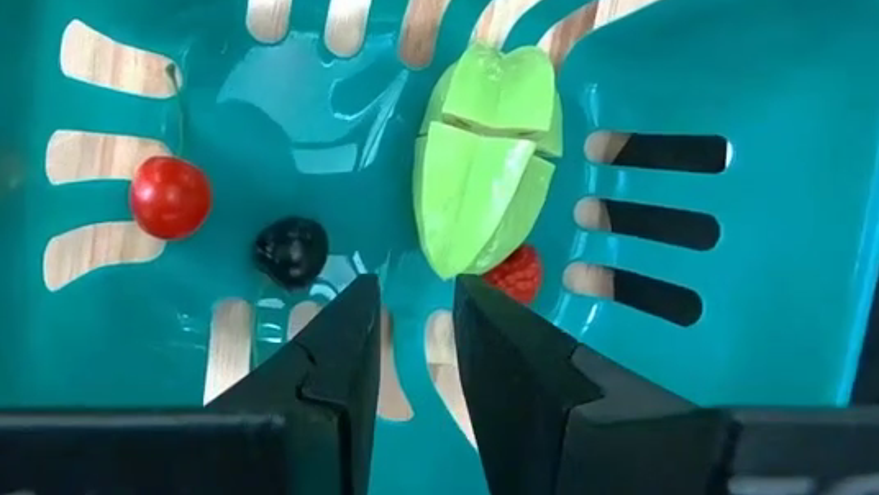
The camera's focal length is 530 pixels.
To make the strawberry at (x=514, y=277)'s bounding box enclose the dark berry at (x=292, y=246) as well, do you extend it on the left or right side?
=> left
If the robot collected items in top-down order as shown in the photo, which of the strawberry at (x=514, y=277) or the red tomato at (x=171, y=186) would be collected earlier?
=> the red tomato
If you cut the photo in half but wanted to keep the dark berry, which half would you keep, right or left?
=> left
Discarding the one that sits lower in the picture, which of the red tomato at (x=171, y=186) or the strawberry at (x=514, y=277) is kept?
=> the red tomato
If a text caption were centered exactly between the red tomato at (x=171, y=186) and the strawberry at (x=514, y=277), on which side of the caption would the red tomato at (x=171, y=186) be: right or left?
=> left
